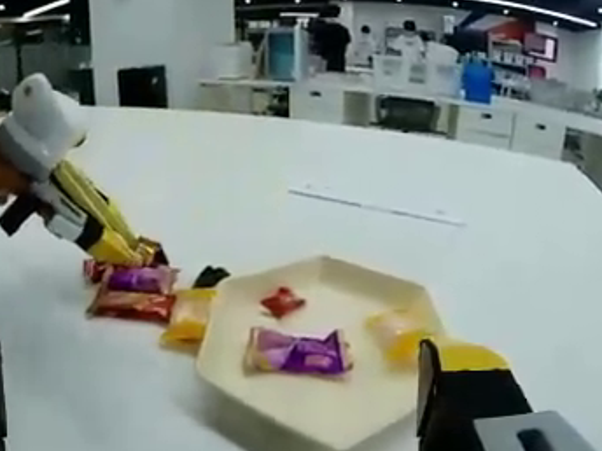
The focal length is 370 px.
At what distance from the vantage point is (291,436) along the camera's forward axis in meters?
0.231

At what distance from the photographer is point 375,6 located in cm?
534.3

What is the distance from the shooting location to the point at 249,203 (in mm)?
586

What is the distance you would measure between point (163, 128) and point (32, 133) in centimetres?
89.3

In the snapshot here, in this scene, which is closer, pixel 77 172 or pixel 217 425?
pixel 217 425

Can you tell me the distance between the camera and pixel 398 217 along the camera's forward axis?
1.865 feet

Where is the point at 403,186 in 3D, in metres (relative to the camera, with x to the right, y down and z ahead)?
(0.200, -0.071, 0.695)

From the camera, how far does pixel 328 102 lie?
95.10 inches

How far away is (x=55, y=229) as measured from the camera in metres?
0.283

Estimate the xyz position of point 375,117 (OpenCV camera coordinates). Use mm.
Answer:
(722, -971, 3305)

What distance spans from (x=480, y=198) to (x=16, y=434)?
0.752 metres

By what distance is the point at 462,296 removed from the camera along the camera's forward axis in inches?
15.32

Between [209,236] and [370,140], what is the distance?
0.674m

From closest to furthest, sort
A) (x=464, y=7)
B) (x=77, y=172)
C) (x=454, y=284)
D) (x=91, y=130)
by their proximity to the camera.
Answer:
(x=77, y=172)
(x=454, y=284)
(x=91, y=130)
(x=464, y=7)

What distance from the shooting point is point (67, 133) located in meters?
0.259

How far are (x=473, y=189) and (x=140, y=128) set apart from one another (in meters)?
0.988

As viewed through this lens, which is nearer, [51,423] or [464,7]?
[51,423]

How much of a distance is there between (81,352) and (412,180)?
25.56 inches

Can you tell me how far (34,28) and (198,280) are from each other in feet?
20.066

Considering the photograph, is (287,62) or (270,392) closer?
(270,392)

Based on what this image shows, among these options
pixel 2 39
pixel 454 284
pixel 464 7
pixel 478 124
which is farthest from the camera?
pixel 464 7

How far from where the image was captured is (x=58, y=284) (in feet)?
1.132

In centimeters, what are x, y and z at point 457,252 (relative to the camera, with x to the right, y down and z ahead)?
(21.7, 4.1, 47.7)
